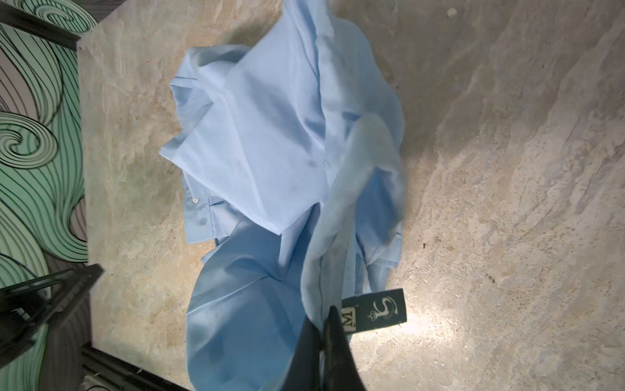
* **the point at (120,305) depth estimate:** 48 centimeters
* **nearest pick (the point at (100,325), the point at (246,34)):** the point at (246,34)
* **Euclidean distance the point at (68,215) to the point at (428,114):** 83 centimeters
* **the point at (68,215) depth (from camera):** 56 centimeters
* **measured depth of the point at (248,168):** 20 centimeters
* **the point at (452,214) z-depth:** 21 centimeters
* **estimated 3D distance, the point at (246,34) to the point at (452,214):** 35 centimeters
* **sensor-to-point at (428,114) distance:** 22 centimeters
